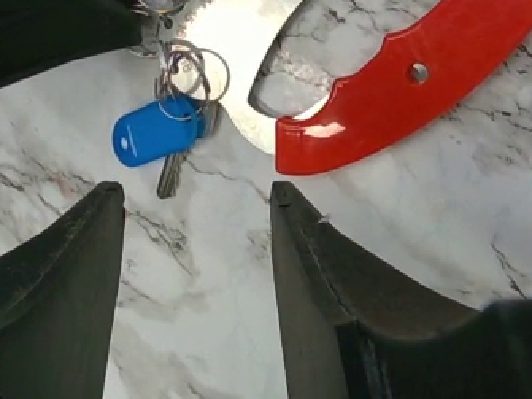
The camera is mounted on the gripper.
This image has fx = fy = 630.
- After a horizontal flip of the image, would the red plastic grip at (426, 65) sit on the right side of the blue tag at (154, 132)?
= no
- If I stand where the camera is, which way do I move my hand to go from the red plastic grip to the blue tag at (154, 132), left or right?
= left
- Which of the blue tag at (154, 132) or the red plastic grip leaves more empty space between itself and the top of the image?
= the blue tag
